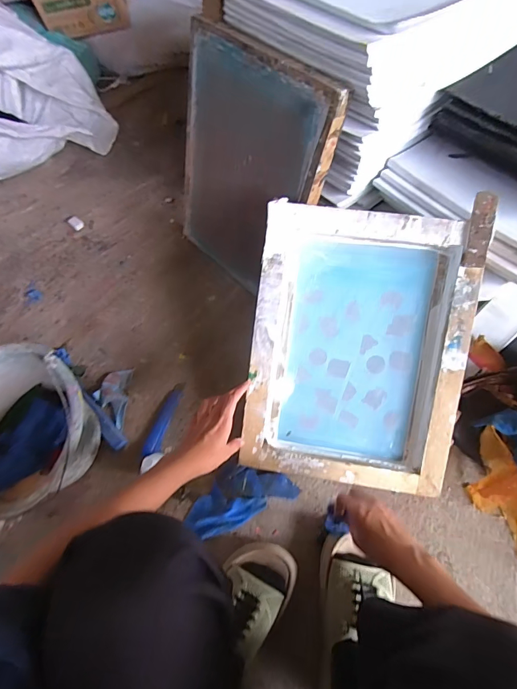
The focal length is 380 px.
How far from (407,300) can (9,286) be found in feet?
2.722

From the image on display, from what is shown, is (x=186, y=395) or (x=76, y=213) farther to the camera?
(x=76, y=213)

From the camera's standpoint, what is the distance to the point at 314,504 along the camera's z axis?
24.41 inches

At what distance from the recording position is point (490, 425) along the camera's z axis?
2.018 ft

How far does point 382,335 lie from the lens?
0.608 meters

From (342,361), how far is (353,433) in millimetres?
122

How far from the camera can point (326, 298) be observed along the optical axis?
61.4 centimetres

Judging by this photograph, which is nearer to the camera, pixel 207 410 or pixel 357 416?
pixel 207 410

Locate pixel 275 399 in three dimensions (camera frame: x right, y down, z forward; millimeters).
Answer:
(28, 93, 640)

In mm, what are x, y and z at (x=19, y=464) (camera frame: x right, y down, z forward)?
(-370, 186, 585)

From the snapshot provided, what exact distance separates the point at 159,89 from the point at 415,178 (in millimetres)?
937

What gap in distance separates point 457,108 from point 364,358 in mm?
416

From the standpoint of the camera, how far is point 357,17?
436 mm

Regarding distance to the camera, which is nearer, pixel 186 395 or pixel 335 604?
pixel 335 604

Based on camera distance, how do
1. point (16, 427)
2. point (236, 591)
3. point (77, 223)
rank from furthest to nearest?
point (77, 223) → point (16, 427) → point (236, 591)

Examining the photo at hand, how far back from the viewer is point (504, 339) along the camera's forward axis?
722mm

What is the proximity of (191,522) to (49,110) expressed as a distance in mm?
1153

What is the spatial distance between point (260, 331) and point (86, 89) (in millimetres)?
950

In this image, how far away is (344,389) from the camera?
624 millimetres

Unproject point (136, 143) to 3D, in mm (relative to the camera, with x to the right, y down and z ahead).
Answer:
(-348, -573, 1074)

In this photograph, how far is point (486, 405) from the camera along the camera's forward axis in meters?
0.639

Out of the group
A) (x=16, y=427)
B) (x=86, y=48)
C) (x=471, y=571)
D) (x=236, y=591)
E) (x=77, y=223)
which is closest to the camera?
(x=236, y=591)

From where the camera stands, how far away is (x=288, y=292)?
61.5cm
